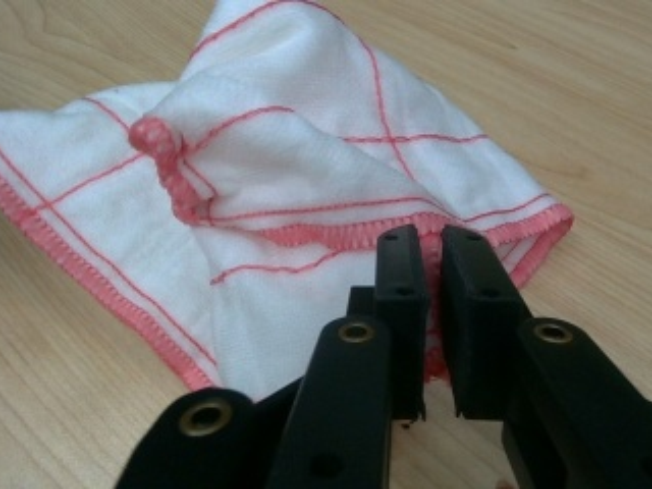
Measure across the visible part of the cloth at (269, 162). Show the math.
Real span: about 12.9 cm
Opposite edges: (126, 322), (373, 49)
Span in pixels = sqrt((373 - 126)^2 + (322 - 49)^2) = 368 px
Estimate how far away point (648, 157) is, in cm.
20.3
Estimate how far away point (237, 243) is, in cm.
12.5
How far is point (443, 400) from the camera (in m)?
0.144
